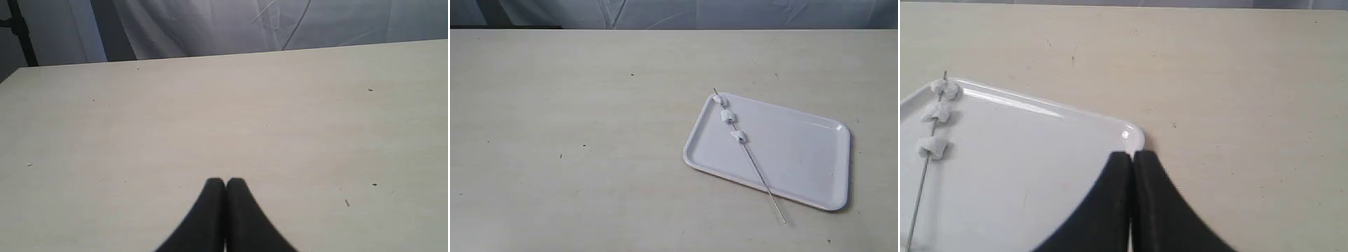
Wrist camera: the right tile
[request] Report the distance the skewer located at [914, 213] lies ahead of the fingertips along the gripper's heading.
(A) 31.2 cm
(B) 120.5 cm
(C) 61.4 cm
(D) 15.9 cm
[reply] (D)
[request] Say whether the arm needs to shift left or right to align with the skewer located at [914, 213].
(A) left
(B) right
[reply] (A)
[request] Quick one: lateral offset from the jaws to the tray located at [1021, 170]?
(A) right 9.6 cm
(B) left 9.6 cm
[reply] (B)
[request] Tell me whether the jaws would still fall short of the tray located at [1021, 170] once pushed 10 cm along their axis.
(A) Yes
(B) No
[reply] (A)
